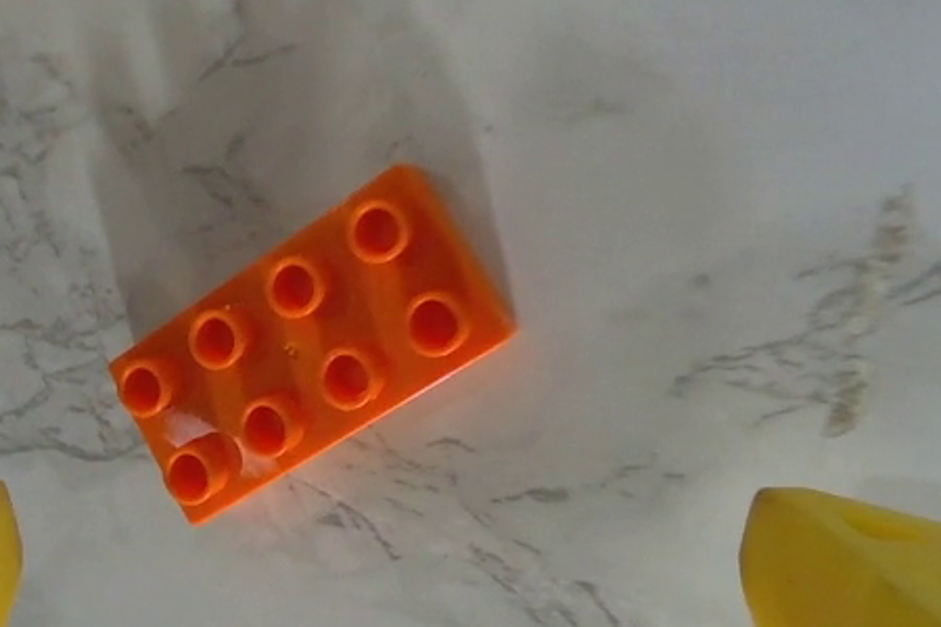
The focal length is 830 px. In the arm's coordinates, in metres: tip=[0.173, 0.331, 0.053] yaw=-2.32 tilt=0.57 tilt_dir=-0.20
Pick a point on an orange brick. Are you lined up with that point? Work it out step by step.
Orange brick: pixel (314, 341)
Where the gripper would land: (464, 448)
Gap right in the picture ≈ -0.021 m
Gap up in the picture ≈ 0.018 m
Picture right, in the arm's axes = (cos(yaw), sin(yaw)) = (cos(-2.32), sin(-2.32)) = (-0.681, -0.732)
Picture up, in the arm's axes = (-sin(yaw), cos(yaw)) = (0.732, -0.681)
Move = gap right × picture right + gap up × picture up = -0.021 × (-0.681, -0.732) + 0.018 × (0.732, -0.681) = (0.027, 0.003) m
Goal = tip + move = (0.173, 0.331) + (0.027, 0.003) = (0.200, 0.334) m
Distance to move = √(0.027² + 0.003²) = 0.027 m
Lined up (within 0.02 m)? 0.027 ≥ 0.02, so no
